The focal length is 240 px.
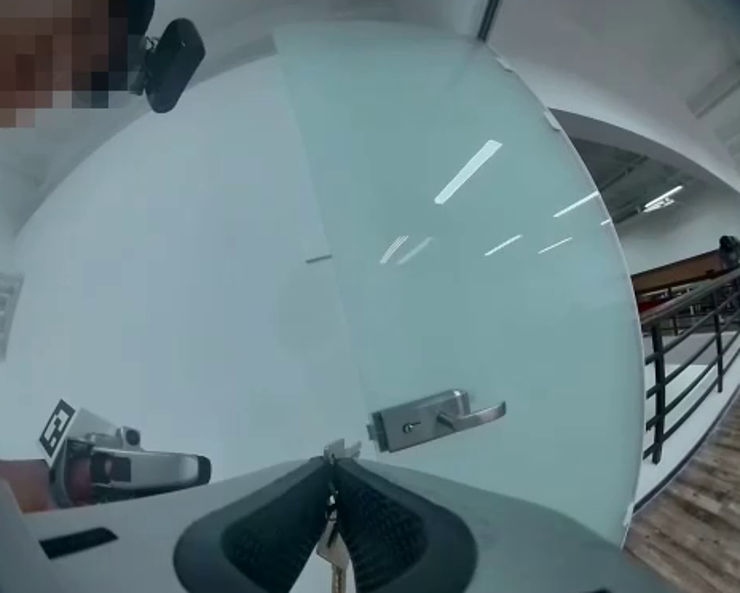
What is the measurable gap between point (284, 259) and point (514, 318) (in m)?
0.558

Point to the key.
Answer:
(335, 558)

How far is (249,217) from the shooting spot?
2.091 ft

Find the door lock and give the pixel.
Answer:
(407,429)

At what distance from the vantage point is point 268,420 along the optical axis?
0.506m

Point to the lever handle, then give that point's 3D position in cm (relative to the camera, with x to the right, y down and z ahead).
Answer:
[479,416], at (17.8, 18.2, 34.0)

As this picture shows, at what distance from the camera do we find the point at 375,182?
49.5 cm

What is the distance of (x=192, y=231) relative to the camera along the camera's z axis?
0.612 m

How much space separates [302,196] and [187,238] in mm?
371

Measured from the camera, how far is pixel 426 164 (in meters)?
0.530

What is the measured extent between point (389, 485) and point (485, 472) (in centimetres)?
48.0

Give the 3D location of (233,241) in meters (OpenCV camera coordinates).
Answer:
(-0.377, -0.168, 0.614)

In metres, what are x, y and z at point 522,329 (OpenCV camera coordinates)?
(0.317, 0.058, 0.467)

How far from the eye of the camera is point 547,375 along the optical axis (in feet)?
1.498

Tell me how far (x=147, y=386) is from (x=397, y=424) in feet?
2.306

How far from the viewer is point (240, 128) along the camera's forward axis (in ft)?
2.387

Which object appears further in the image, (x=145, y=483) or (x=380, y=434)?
(x=380, y=434)

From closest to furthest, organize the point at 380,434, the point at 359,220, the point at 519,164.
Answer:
the point at 380,434, the point at 359,220, the point at 519,164

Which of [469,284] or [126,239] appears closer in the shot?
[469,284]

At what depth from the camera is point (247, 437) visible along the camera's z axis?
1.608ft
